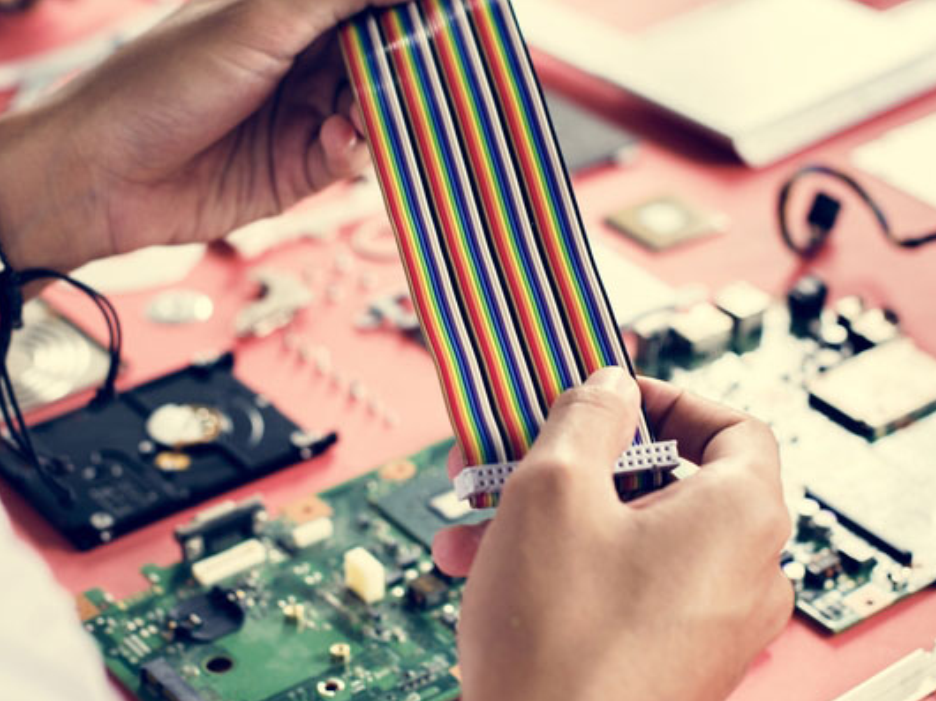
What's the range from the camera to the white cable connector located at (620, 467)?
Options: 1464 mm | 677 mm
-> 677 mm
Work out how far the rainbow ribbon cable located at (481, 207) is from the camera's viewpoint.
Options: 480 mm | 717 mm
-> 717 mm
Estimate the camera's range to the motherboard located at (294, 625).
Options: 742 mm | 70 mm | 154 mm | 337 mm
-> 742 mm
